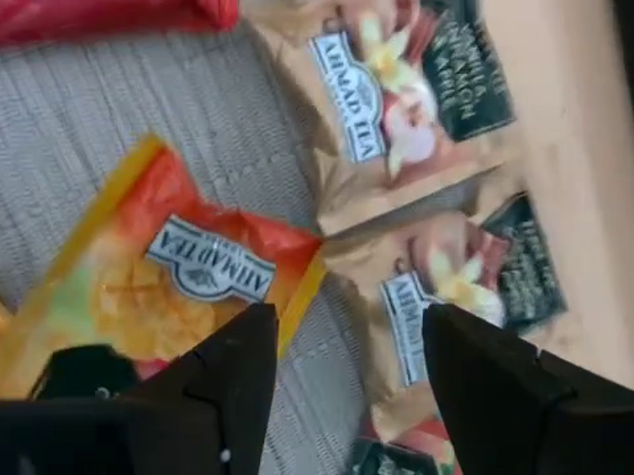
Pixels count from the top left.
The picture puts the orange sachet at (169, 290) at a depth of 10.6 cm.
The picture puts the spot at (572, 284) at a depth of 14.8 cm.
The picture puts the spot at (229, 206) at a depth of 11.3 cm.
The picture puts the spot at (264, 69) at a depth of 11.4 cm.
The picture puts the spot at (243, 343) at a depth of 7.7 cm.
